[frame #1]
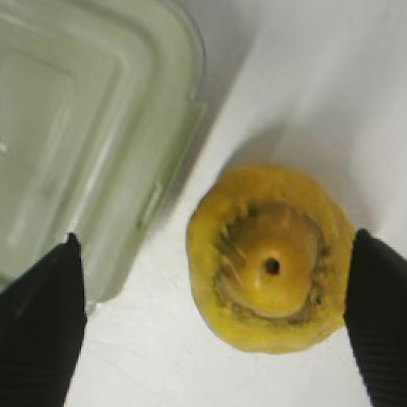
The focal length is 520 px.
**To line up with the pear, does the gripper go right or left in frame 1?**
right

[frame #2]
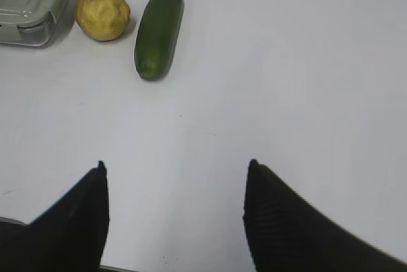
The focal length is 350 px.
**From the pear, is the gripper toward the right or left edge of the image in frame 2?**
right

